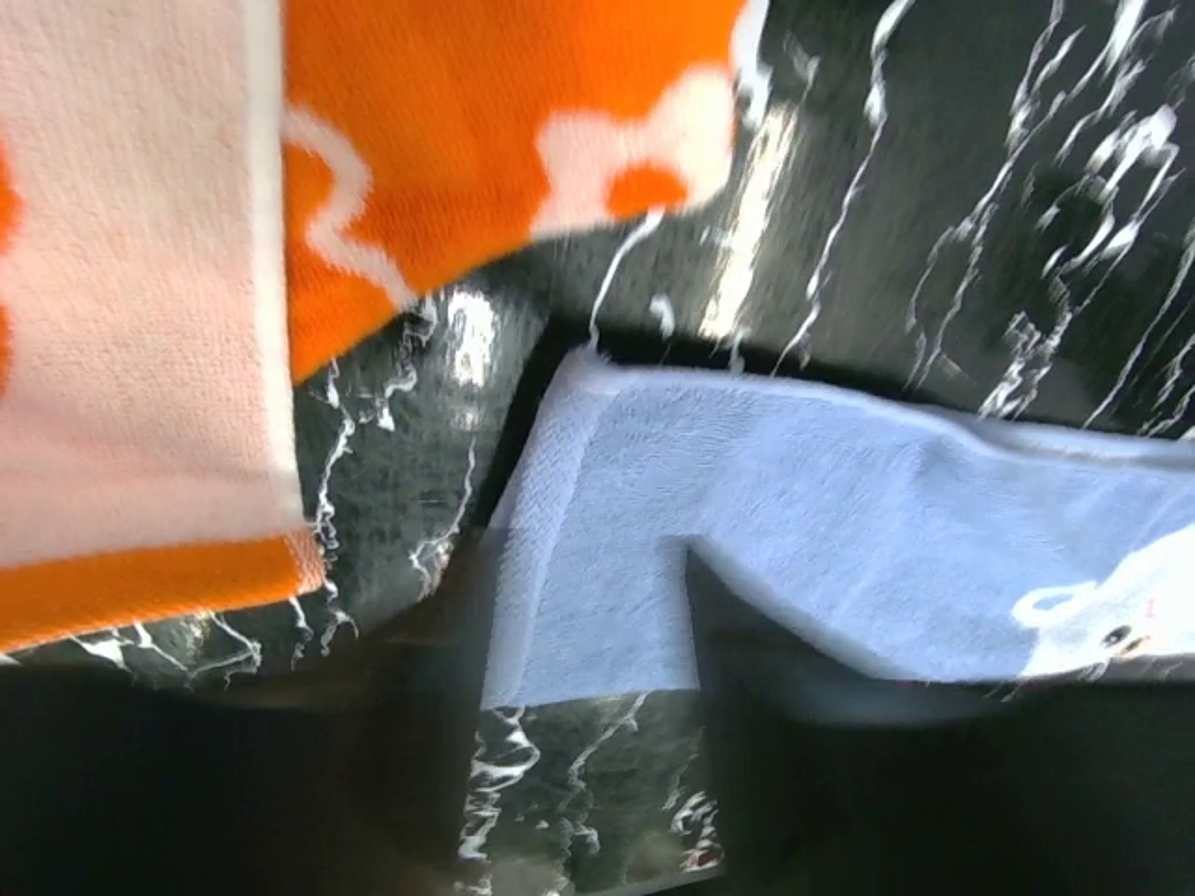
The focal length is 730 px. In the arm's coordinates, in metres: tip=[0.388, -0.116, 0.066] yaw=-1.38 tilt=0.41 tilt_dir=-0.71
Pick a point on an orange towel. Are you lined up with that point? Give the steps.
Orange towel: at (434, 135)
Spot straight below the gripper: (542, 445)
Gap right in the image ~ -0.020 m
Gap up in the image ~ 0.075 m
Image right, in the arm's axes = (cos(yaw), sin(yaw)) = (cos(-1.38), sin(-1.38)) = (0.190, -0.982)
Image up, in the arm's axes = (-sin(yaw), cos(yaw)) = (0.982, 0.190)
Move = gap right * image right + gap up * image up = -0.020 * (0.190, -0.982) + 0.075 * (0.982, 0.190) = (0.070, 0.034) m
Goal = tip + move = (0.388, -0.116) + (0.070, 0.034) = (0.458, -0.082) m
Distance to move = sqrt(0.070**2 + 0.034**2) = 0.078 m
Lined up (within 0.02 m)? 0.078 >= 0.02, so no
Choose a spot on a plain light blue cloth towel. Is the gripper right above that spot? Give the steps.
Plain light blue cloth towel: at (973, 549)
Spot straight below the gripper: (542, 445)
Gap right in the image ~ 0.168 m
Gap up in the image ~ -0.084 m
Image right, in the arm's axes = (cos(yaw), sin(yaw)) = (cos(-1.38), sin(-1.38)) = (0.190, -0.982)
Image up, in the arm's axes = (-sin(yaw), cos(yaw)) = (0.982, 0.190)
Move = gap right * image right + gap up * image up = 0.168 * (0.190, -0.982) + (-0.084) * (0.982, 0.190) = (-0.051, -0.181) m
Goal = tip + move = (0.388, -0.116) + (-0.051, -0.181) = (0.337, -0.297) m
Distance to move = sqrt((-0.051)**2 + (-0.181)**2) = 0.188 m
Lined up (within 0.02 m)? 0.188 >= 0.02, so no
